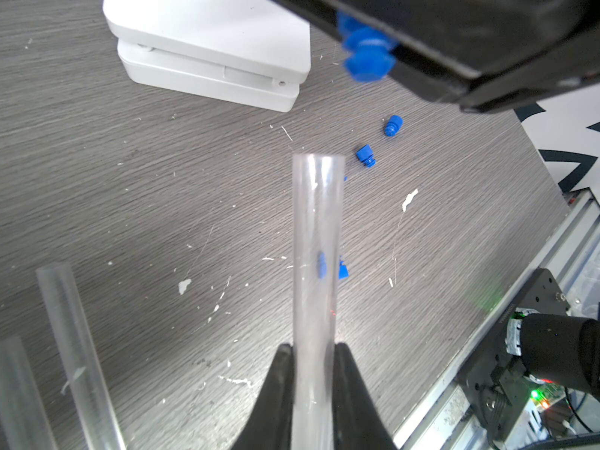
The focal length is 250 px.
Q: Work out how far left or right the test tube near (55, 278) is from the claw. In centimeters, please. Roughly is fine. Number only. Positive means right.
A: -16
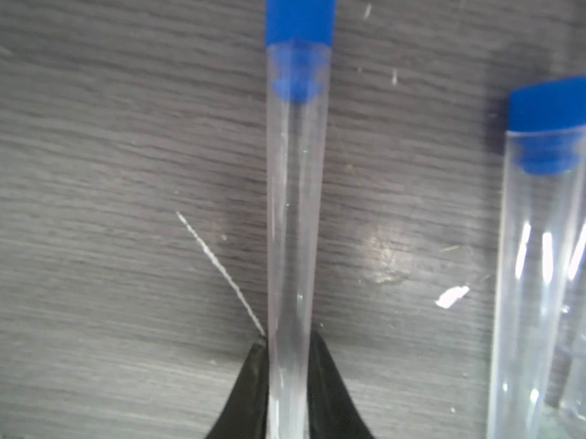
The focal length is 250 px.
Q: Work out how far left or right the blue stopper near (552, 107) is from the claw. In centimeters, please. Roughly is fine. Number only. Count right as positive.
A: 6
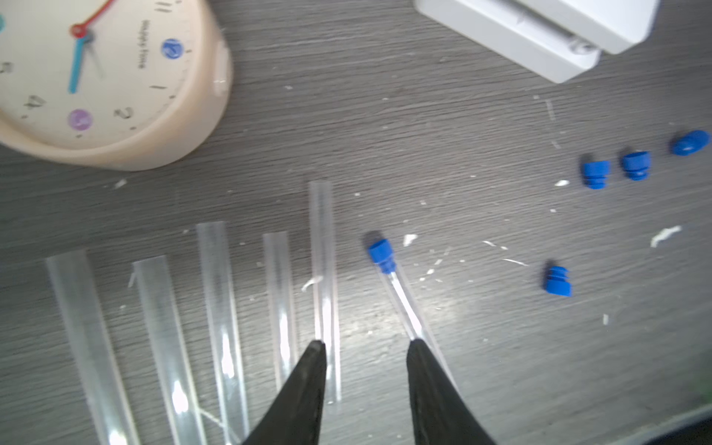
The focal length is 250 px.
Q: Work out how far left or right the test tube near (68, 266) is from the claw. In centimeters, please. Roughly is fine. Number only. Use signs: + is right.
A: -18
